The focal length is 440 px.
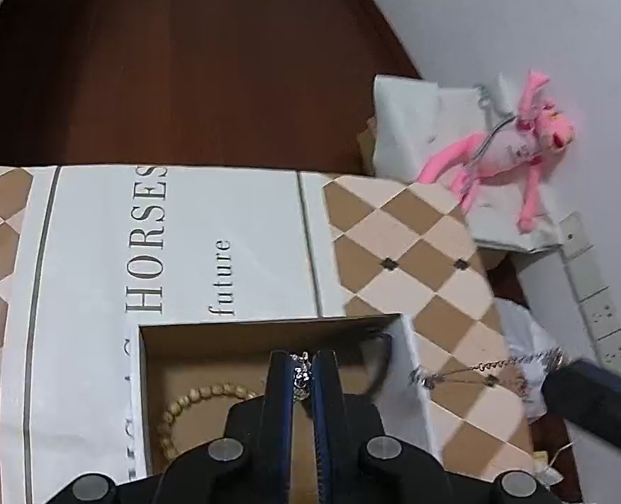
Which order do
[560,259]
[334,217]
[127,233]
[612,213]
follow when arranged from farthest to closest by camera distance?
[560,259]
[612,213]
[334,217]
[127,233]

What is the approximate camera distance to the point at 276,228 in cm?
38.2

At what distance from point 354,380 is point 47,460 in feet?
0.785

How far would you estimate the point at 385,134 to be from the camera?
91.7 centimetres

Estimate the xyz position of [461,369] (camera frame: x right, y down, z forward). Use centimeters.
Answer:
(13.7, 10.6, 36.9)

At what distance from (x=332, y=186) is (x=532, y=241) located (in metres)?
0.634

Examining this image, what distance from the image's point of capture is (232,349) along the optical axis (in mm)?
300

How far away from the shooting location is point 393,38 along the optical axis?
1.367 meters

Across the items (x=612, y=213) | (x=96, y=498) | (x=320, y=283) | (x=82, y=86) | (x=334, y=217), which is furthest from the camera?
(x=82, y=86)

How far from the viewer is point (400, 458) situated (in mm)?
77

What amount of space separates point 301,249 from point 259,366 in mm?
112

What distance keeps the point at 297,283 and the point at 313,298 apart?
1.9cm

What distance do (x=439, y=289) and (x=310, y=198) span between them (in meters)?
0.151

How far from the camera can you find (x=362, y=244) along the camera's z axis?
1.319 ft

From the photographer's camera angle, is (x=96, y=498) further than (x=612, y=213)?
No

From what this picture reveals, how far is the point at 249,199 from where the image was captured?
0.389m

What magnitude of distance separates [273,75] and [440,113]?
0.505 metres

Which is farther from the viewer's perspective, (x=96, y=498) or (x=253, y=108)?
(x=253, y=108)

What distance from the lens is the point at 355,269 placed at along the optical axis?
1.269ft

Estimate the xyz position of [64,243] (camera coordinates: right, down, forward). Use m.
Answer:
(-0.198, -0.007, 0.313)

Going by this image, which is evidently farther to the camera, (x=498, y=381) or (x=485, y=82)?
(x=485, y=82)

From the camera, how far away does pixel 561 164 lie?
0.807 metres

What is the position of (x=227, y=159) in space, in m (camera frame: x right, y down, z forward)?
(-0.192, -0.215, 0.988)
